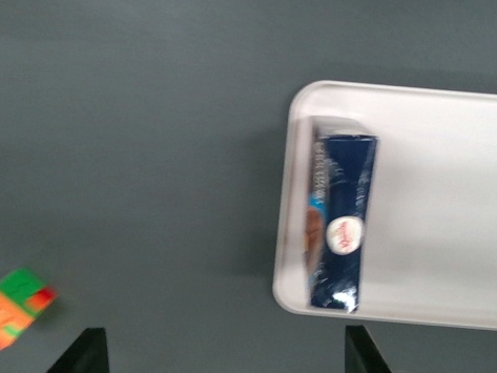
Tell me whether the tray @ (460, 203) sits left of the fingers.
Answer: Nope.
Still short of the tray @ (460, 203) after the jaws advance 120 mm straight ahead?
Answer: Yep.
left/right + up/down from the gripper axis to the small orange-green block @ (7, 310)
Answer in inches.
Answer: 9.6 left and 4.3 down
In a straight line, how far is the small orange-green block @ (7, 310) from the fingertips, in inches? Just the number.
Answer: 14.4
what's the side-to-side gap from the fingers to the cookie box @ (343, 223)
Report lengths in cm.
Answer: 8.6 right
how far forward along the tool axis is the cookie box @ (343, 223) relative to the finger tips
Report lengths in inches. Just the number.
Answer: 6.7
